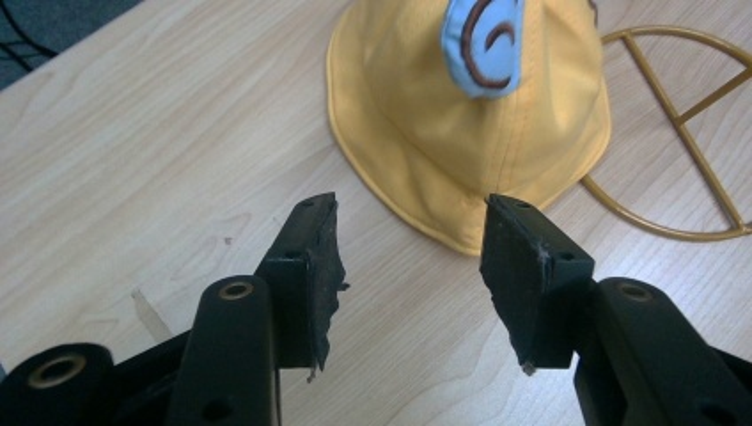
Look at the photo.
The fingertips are 13 centimetres off the tabletop.
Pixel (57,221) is 0 centimetres above the tabletop.
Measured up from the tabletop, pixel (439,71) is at 8 centimetres.
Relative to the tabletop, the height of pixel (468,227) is 3 centimetres.
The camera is 24 centimetres above the tabletop.
